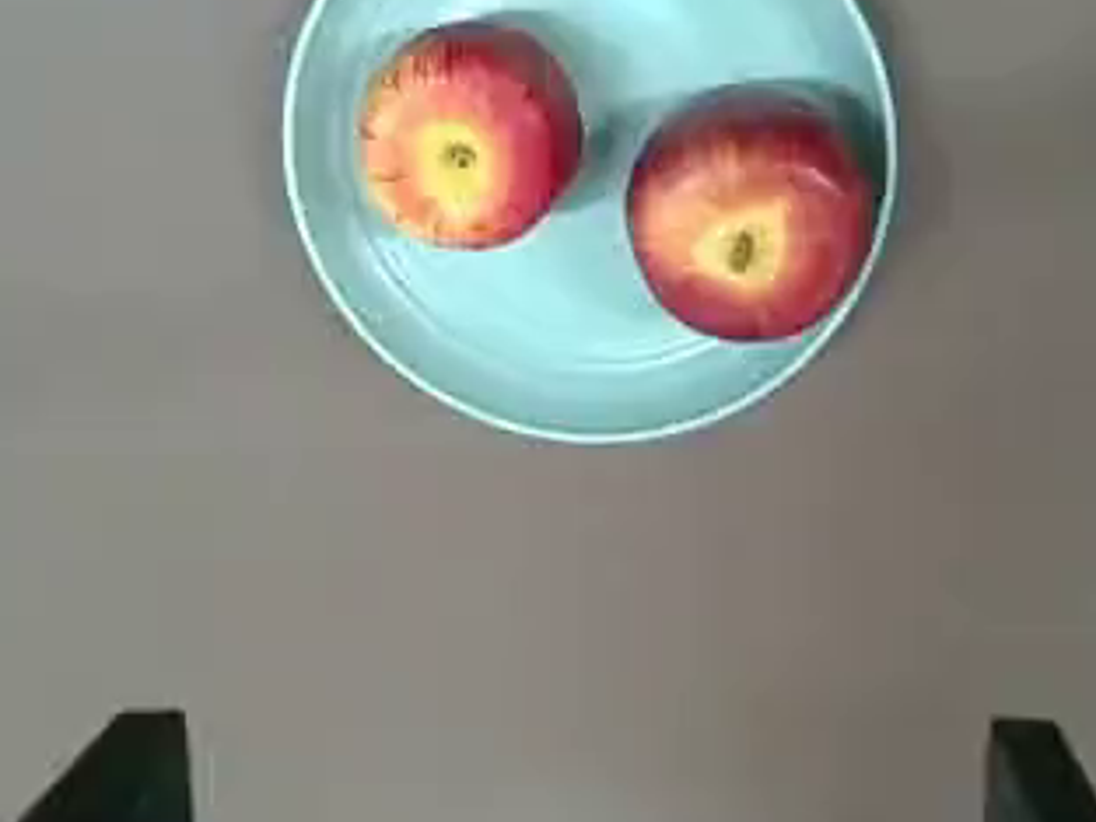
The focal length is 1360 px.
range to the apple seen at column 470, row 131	40.0 cm
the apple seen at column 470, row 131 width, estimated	6.6 cm
